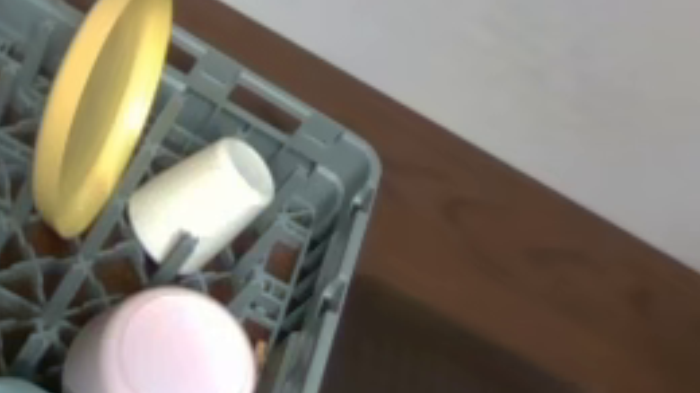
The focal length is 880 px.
Nearer to camera: pixel <666, 4>, or pixel <168, 388>?
[A] pixel <666, 4>
[B] pixel <168, 388>
B
What's the camera depth reading for pixel <84, 187>?
[A] 578 mm
[B] 1163 mm
A
closer one? pixel <421, 49> / pixel <144, 351>
[A] pixel <144, 351>
[B] pixel <421, 49>
A
Where along the depth axis is pixel <354, 179>, counting from the camera?
[A] 1208 mm
[B] 703 mm
[C] 410 mm
B
How far away does pixel <615, 321> sit from the point where this was shot?
[A] 413 mm
[B] 4341 mm
[C] 905 mm
[D] 1982 mm
C
how far is pixel <666, 4> from pixel <421, 49> in real life
[A] 145 mm
[B] 233 mm
B
